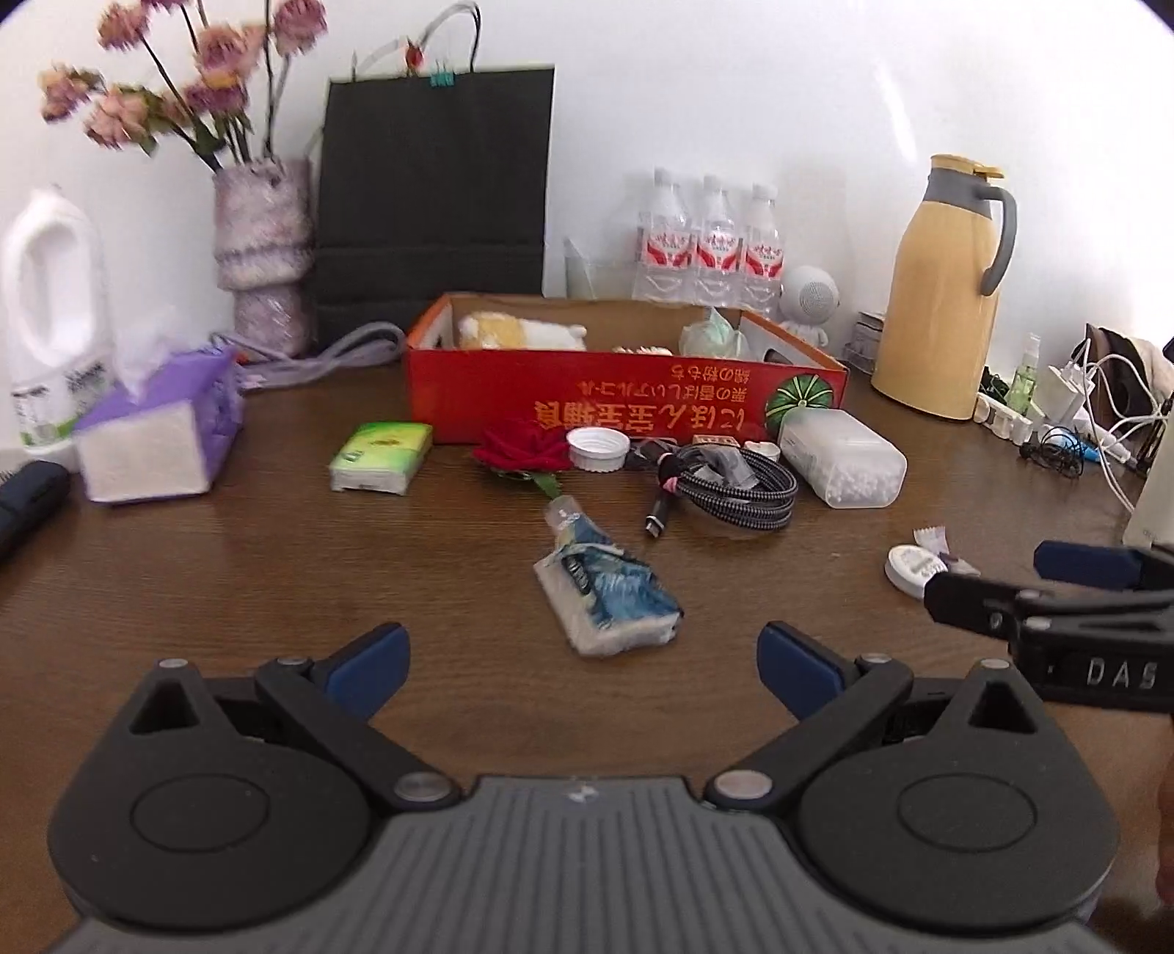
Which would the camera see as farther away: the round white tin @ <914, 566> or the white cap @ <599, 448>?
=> white cap
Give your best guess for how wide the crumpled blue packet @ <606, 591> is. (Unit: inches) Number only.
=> 1.7
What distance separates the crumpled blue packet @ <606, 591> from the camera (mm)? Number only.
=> 223
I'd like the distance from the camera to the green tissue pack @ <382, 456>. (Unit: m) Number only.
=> 0.316
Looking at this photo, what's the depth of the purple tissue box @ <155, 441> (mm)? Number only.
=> 264
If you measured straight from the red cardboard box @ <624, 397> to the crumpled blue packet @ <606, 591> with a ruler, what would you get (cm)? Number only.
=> 18.3
